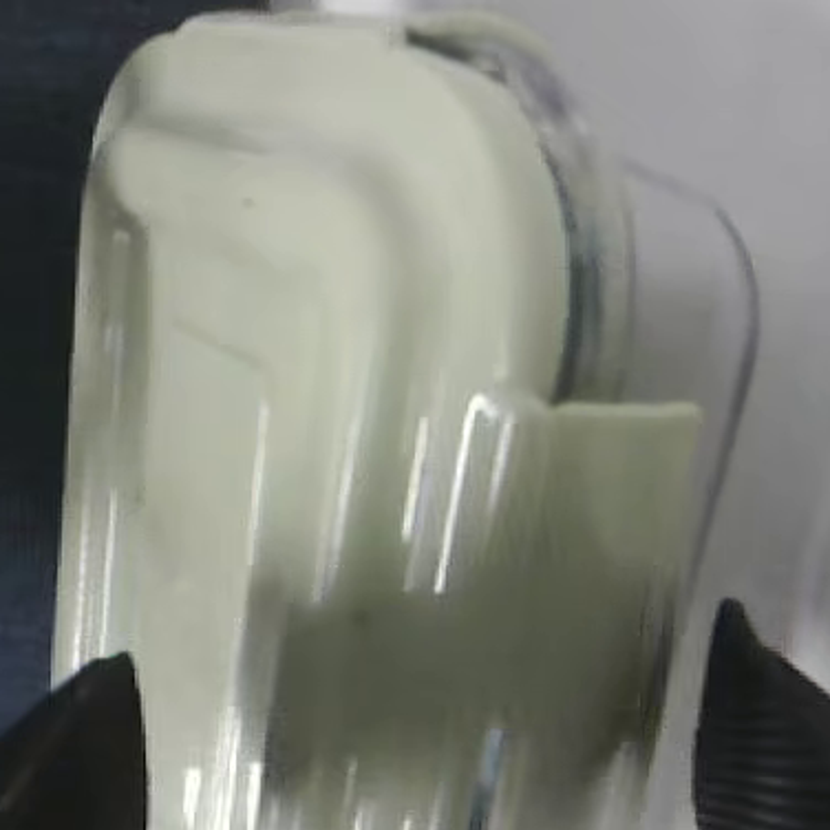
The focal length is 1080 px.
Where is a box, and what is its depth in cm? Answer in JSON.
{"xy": [363, 508], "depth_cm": 10.9}
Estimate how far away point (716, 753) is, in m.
0.11
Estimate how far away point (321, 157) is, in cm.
11.2
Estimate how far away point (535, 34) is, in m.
0.17
